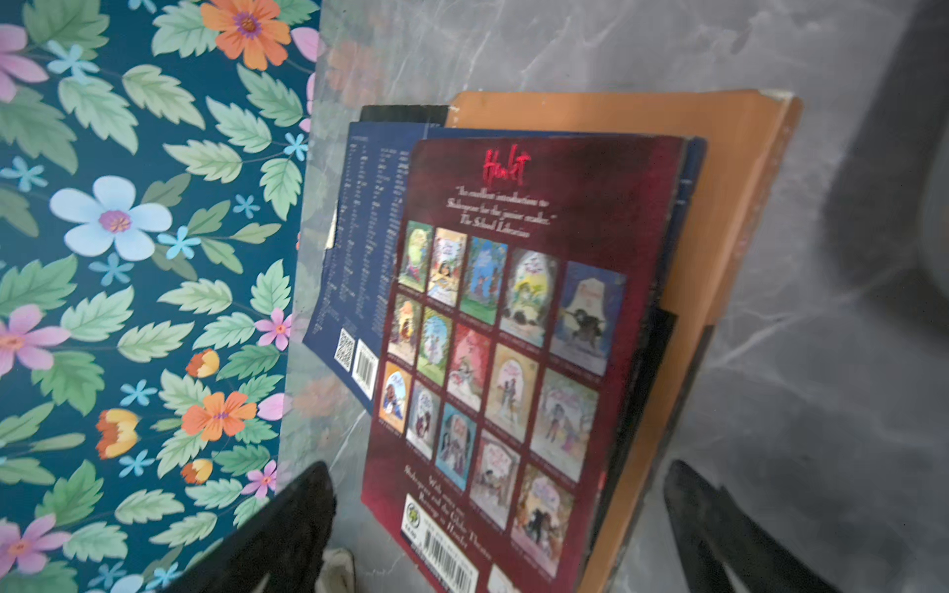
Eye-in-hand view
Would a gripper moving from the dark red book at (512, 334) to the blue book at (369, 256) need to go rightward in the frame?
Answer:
No.
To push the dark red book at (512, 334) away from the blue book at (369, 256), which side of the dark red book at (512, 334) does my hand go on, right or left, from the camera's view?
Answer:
Left.
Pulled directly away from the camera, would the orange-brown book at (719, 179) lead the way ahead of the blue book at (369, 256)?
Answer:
No.
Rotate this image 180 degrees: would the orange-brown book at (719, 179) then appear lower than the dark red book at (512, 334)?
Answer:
Yes.
